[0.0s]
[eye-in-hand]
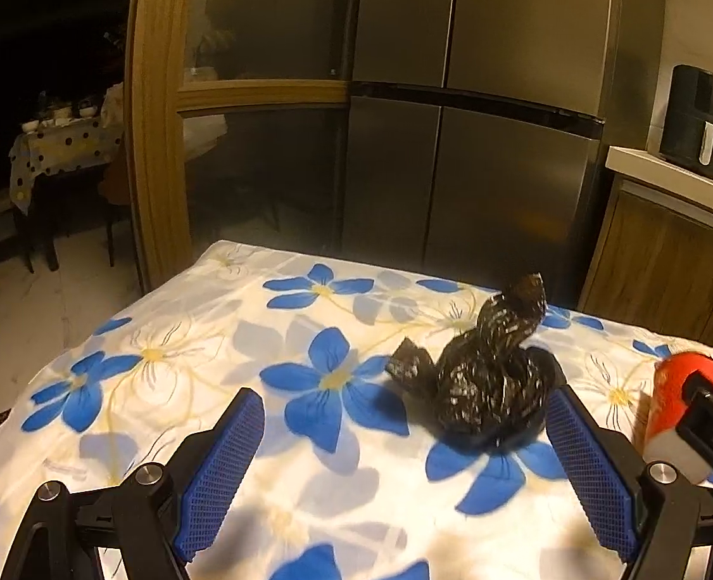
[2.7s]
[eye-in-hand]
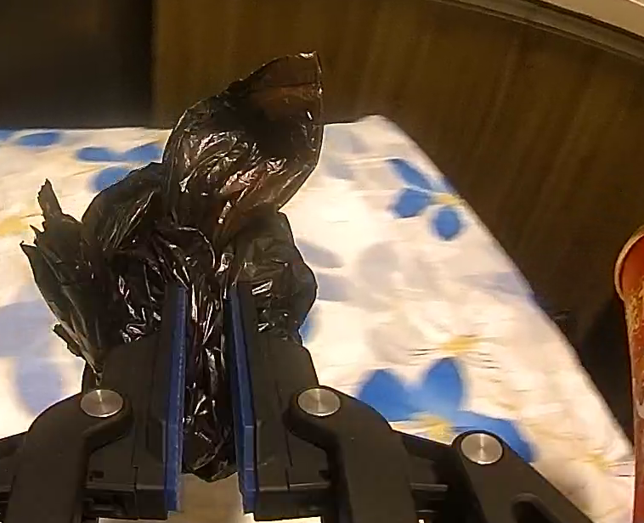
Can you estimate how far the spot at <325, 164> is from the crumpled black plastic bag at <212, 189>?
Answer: 31 cm.
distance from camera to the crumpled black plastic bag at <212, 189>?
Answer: 13 cm.
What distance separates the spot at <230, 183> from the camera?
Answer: 14 cm.
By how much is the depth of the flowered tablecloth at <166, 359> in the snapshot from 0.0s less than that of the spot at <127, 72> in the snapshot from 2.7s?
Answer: 54 cm.
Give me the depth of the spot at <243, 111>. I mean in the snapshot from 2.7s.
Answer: 14 cm.
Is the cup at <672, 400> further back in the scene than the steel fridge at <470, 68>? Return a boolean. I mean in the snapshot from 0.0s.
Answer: False
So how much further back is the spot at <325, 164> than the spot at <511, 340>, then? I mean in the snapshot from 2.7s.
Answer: 12 cm.
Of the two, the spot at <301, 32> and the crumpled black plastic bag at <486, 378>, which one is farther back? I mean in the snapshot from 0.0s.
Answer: The spot at <301, 32>.
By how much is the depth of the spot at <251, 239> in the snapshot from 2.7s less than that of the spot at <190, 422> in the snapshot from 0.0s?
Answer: 7 cm.
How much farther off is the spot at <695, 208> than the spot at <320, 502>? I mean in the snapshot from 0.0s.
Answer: 38 cm.
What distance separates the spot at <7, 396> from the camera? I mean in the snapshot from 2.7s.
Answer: 20 cm.
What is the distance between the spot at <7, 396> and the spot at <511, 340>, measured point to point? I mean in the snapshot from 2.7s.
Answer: 28 cm.
